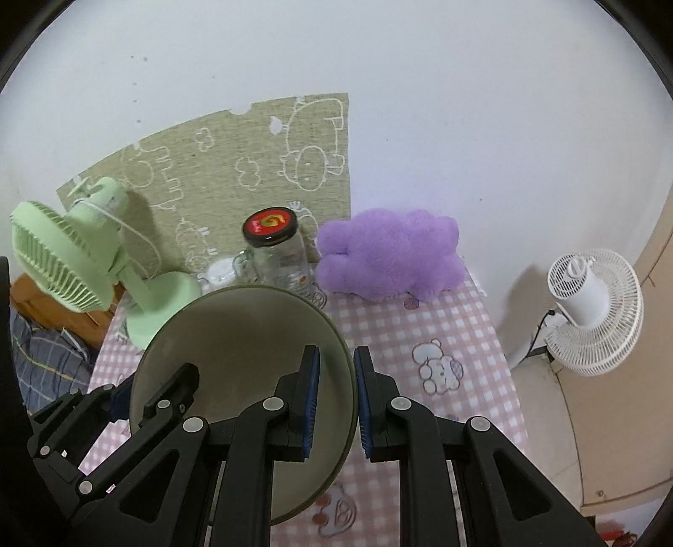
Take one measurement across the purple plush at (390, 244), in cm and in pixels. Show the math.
Actual span ≈ 12.2 cm
Edge pixels: (390, 211), (390, 296)
Span in pixels = 296 - 211 = 85 px
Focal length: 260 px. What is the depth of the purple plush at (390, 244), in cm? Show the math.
Depth = focal length · actual span / span in pixels = 260 · 12.2 / 85 = 37.3 cm
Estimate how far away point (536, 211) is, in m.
0.382
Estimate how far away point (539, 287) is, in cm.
55.9
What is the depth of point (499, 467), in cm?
5.1
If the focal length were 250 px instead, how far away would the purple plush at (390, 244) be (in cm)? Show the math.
Depth = focal length · actual span / span in pixels = 250 · 12.2 / 85 = 35.9 cm
